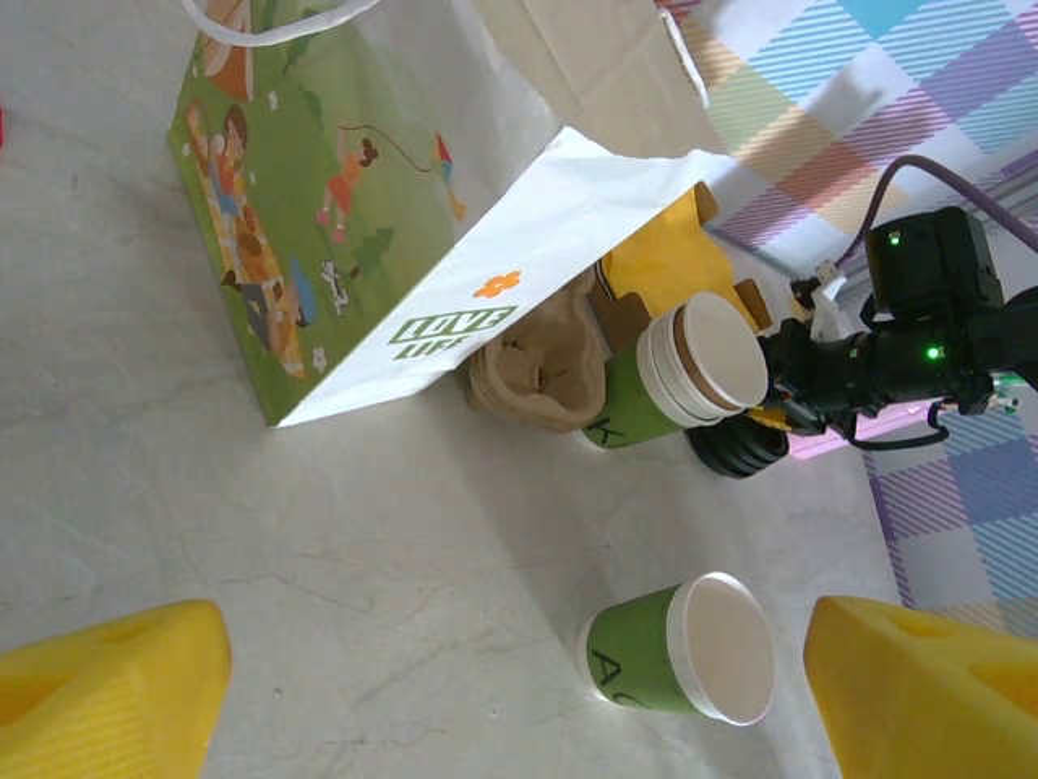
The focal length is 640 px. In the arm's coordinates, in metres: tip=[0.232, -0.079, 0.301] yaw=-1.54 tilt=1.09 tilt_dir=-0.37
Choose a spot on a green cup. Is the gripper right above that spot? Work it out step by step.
Green cup: at (686, 648)
Spot straight below the gripper: (146, 708)
Gap right in the image ≈ 0.252 m
Gap up in the image ≈ 0.030 m
Image right, in the arm's axes = (cos(yaw), sin(yaw)) = (cos(-1.54), sin(-1.54)) = (0.031, -1.000)
Image up, in the arm's axes = (-sin(yaw), cos(yaw)) = (1.000, 0.031)
Move = gap right · image right + gap up · image up = 0.252 · (0.031, -1.000) + 0.030 · (1.000, 0.031) = (0.038, -0.251) m
New position = tip + move = (0.232, -0.079) + (0.038, -0.251) = (0.270, -0.330) m
Length of the move = √(0.038² + (-0.251)²) = 0.254 m
Lined up (within 0.02 m)? 0.254 ≥ 0.02, so no
